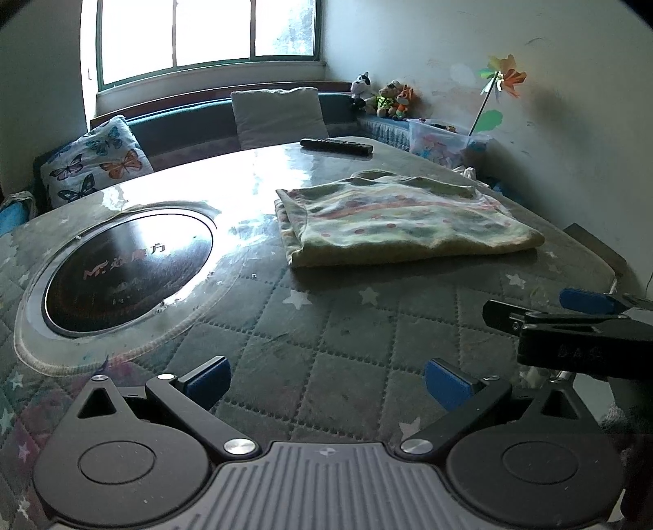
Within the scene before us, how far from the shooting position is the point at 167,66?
178.9cm

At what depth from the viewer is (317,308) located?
25.7cm

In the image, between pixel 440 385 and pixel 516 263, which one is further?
pixel 516 263

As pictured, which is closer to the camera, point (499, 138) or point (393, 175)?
point (393, 175)

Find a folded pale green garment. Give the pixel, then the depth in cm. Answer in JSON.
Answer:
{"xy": [399, 220], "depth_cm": 32.8}

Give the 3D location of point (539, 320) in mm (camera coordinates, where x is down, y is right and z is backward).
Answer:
(20, 121, -144)

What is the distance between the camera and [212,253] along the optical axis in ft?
1.03

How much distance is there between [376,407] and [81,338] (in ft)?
0.86

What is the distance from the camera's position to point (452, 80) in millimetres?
1404

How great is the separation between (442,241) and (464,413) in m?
0.26

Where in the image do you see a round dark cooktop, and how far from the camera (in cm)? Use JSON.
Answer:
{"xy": [126, 265], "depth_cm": 29.0}

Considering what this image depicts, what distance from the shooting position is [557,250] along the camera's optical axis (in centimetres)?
34.8

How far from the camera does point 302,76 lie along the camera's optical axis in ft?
7.67

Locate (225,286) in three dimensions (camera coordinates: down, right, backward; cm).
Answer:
(0.1, -9.7, -27.5)

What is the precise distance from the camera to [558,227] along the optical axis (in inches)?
47.00

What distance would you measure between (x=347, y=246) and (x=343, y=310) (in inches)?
2.46

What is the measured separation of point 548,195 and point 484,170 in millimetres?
411

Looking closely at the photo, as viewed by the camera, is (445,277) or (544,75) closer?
(445,277)

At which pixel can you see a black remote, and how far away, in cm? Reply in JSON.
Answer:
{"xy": [336, 145], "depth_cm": 62.3}

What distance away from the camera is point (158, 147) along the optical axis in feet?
4.91
